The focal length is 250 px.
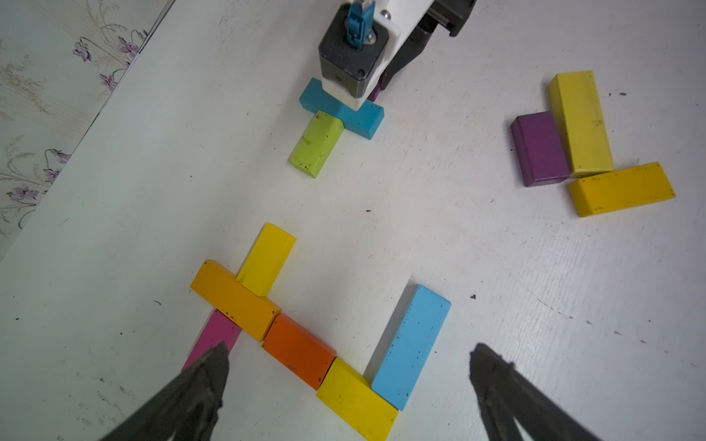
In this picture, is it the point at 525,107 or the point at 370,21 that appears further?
the point at 525,107

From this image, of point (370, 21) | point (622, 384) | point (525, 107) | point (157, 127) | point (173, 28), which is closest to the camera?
point (370, 21)

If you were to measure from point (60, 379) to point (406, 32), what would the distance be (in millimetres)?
446

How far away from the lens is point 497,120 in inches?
9.37

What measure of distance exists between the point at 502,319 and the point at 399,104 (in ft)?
0.693

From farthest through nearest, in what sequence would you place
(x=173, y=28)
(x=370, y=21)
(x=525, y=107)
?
(x=173, y=28) > (x=525, y=107) > (x=370, y=21)

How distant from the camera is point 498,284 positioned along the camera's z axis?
20.8 cm

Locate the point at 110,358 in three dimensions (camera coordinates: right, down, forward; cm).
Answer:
(-24.9, 13.8, 25.8)

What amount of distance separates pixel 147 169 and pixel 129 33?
225mm

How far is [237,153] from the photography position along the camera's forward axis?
28.5 cm

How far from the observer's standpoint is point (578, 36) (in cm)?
24.2

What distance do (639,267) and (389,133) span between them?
0.749 ft

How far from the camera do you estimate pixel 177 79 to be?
33.0 cm

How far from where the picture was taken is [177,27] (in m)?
0.354

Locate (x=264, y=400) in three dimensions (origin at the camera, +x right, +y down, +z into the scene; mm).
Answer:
(-76, 153, 222)

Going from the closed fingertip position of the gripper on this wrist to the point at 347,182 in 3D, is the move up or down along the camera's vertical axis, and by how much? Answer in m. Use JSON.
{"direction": "up", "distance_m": 0.084}

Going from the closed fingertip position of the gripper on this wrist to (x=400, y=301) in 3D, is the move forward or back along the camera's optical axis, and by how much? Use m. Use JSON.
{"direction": "forward", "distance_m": 0.123}

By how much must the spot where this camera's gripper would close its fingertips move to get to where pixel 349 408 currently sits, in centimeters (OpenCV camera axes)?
(0.0, 9.0, 10.0)

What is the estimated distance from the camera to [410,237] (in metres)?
0.229

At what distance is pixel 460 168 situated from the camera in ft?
0.769

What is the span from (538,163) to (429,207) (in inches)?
3.74

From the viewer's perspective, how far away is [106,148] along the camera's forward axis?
328 millimetres

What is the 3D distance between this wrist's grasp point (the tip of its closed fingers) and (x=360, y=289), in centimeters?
13.3

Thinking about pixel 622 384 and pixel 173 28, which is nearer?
pixel 622 384

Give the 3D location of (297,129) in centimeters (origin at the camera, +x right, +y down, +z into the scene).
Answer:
(-5.8, -9.2, 27.7)

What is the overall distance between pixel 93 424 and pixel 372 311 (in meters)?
0.299

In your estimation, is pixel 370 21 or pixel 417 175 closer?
pixel 370 21
